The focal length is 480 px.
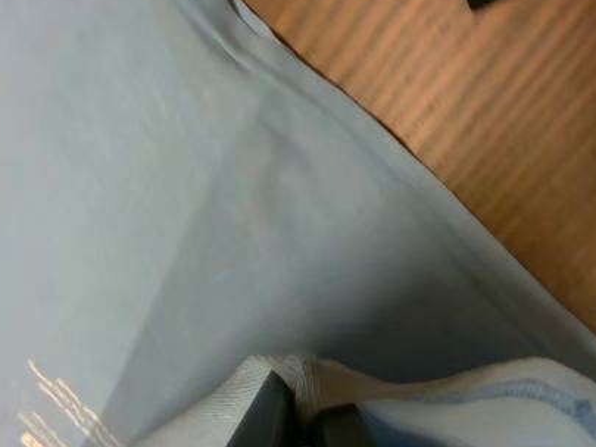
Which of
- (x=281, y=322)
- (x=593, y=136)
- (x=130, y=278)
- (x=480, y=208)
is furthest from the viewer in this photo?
(x=130, y=278)

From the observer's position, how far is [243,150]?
0.20 m

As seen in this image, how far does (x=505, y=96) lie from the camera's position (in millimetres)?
153

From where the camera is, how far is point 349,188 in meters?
0.18

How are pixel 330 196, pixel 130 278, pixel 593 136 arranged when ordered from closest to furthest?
1. pixel 593 136
2. pixel 330 196
3. pixel 130 278

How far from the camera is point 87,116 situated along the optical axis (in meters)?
0.23

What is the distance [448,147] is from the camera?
6.51 inches

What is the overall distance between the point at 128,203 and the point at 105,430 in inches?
6.01

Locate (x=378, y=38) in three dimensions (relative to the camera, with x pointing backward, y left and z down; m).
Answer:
(-0.164, -0.028, -0.064)

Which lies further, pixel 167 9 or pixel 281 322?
pixel 281 322

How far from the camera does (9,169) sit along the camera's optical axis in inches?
10.33

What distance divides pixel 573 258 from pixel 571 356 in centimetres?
3.7

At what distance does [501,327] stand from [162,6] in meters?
0.18

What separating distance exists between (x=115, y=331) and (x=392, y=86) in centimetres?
19.7

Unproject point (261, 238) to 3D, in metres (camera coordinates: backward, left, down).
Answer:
(-0.208, 0.016, 0.007)

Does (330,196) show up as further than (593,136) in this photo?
Yes

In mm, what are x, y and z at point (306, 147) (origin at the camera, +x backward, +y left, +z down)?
(-187, -3, -30)

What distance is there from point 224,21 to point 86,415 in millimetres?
249

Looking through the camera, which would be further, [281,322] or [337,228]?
[281,322]

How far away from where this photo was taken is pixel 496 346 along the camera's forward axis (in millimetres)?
178

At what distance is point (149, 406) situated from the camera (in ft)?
0.88

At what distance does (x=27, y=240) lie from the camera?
0.27 metres

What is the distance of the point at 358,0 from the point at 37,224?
8.24 inches
